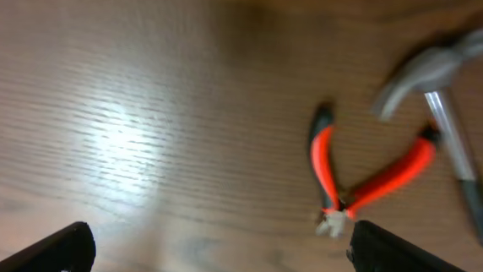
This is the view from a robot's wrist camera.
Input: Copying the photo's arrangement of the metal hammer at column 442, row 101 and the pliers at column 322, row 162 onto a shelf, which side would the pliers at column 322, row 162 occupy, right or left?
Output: left
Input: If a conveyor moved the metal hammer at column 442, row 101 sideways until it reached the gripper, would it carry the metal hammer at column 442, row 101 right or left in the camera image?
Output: left
